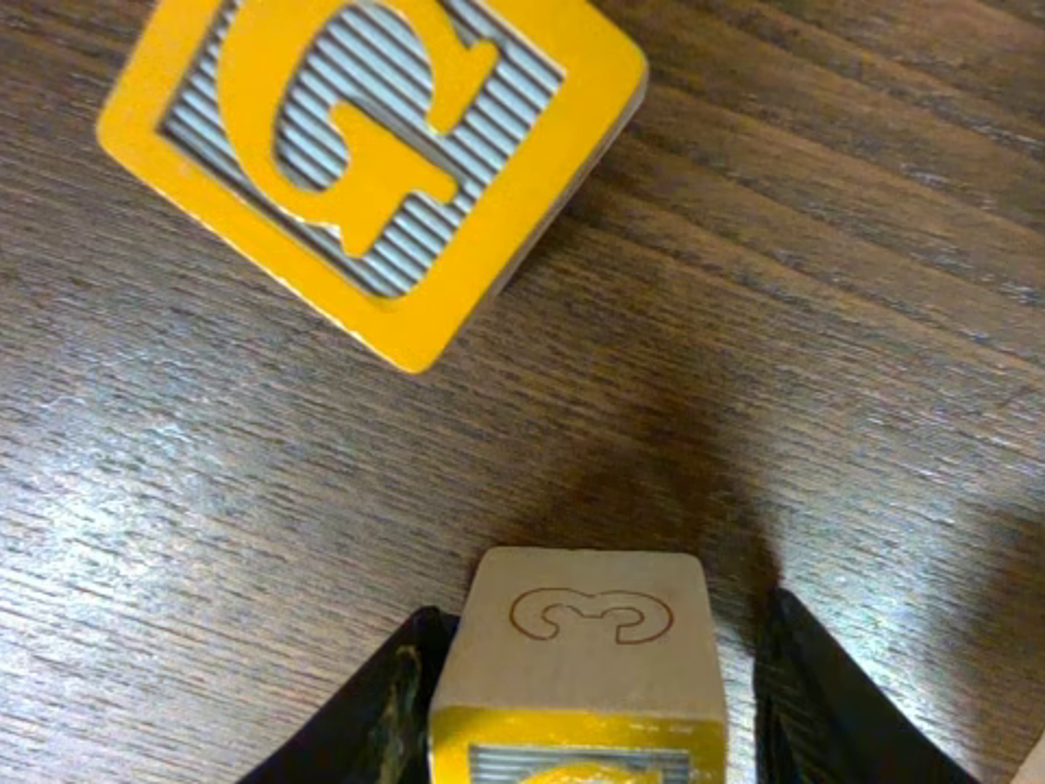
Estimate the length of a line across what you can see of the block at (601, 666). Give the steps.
Real size ≈ 2.9 cm
Opposite edges: (445, 666), (717, 666)
Size in the image = 717 - 445 = 272 px
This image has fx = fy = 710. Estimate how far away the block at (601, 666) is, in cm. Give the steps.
Distance = focal length · real size / size in the image = 710 · 2.9 / 272 = 7.6 cm
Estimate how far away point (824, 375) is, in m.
0.086
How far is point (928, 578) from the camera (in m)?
0.093
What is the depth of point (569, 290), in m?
0.084
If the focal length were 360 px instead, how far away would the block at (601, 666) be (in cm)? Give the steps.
Distance = focal length · real size / size in the image = 360 · 2.9 / 272 = 3.8 cm
